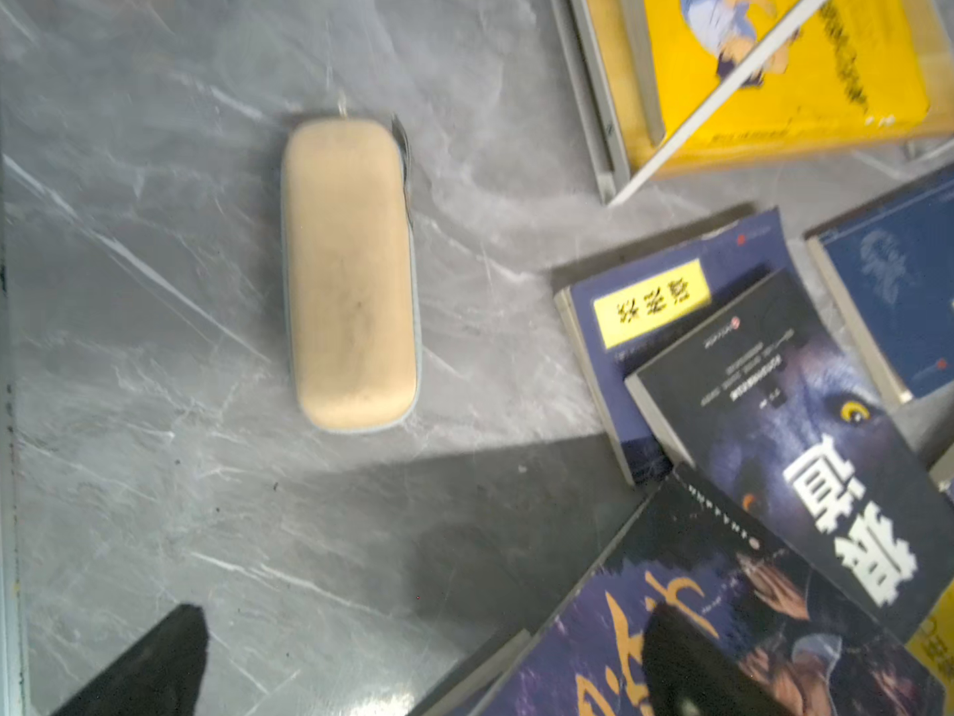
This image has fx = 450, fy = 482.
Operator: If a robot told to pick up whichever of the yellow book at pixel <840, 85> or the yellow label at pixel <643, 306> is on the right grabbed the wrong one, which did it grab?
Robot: The yellow label
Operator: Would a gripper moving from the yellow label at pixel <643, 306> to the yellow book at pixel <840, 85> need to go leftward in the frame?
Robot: No
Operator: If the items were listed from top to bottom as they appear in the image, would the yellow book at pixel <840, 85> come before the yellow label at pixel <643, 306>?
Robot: Yes
